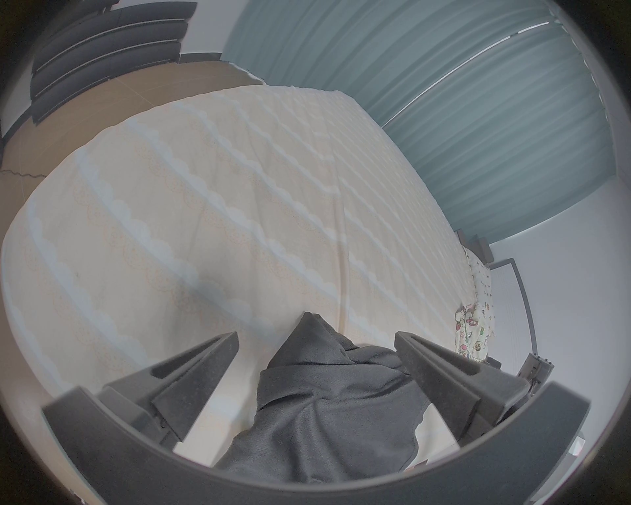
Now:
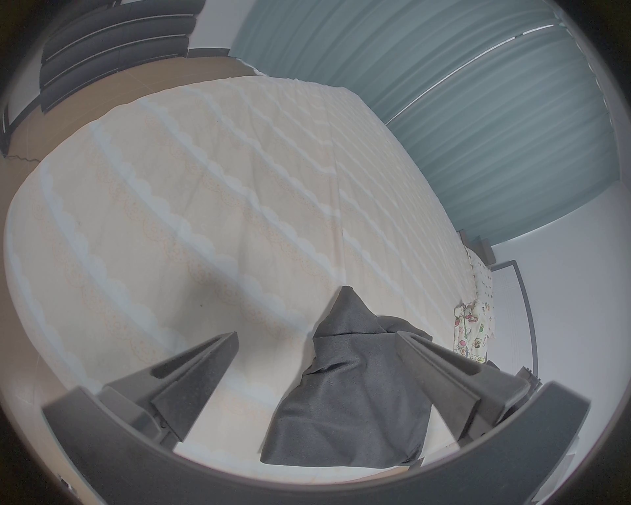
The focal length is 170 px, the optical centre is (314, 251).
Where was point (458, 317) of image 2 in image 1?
[459, 321]
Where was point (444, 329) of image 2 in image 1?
[446, 336]
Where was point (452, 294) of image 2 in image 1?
[453, 299]
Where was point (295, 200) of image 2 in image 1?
[301, 228]
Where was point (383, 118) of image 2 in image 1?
[379, 120]
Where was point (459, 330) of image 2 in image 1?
[460, 335]
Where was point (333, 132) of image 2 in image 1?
[333, 144]
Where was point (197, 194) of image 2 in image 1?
[200, 233]
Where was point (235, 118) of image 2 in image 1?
[233, 137]
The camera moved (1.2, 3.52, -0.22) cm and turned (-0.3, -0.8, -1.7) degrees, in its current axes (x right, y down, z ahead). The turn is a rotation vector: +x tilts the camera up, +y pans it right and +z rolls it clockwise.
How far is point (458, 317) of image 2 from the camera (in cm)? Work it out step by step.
Match in image 1: (459, 321)
Lens distortion: too large to triangulate
Depth by eye ≈ 49.0 cm
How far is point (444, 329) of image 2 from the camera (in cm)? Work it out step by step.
Match in image 1: (446, 336)
Lens distortion: too large to triangulate
Depth by eye ≈ 39.8 cm
